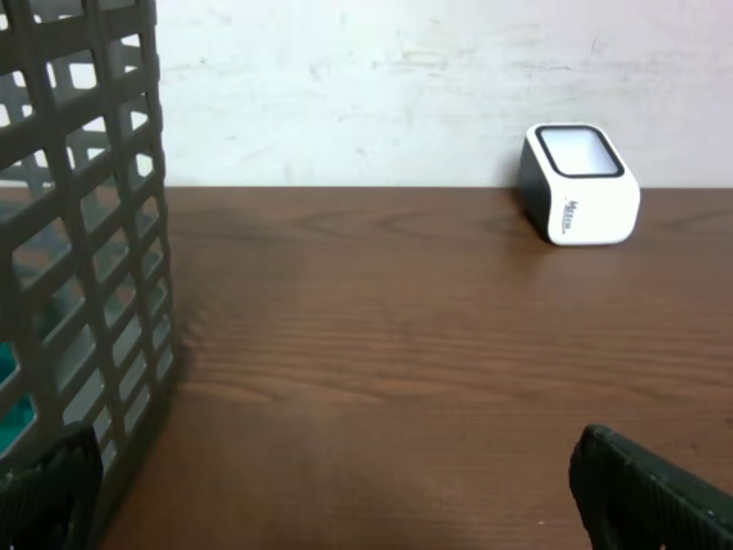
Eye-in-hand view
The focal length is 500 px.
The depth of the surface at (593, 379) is three hundred forty-seven millimetres.
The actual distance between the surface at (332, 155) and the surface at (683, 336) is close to three hundred ninety-six millimetres.
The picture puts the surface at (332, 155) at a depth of five hundred ninety-four millimetres.
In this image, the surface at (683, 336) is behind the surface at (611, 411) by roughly sixty-eight millimetres.
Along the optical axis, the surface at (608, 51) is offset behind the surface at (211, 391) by two hundred thirty-one millimetres.
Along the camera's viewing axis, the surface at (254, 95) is five hundred fifty-three millimetres out.
